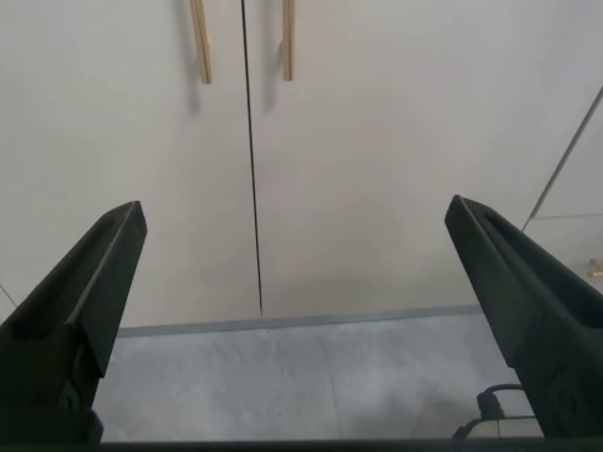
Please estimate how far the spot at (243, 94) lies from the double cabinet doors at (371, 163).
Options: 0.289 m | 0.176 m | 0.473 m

0.176 m

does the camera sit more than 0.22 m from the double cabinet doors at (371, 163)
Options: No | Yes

Yes

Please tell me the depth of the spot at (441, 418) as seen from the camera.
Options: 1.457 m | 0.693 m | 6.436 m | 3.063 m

0.693 m

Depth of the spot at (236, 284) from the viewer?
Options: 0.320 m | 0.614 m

0.614 m

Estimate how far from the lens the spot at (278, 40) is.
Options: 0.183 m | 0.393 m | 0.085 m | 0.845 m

0.393 m

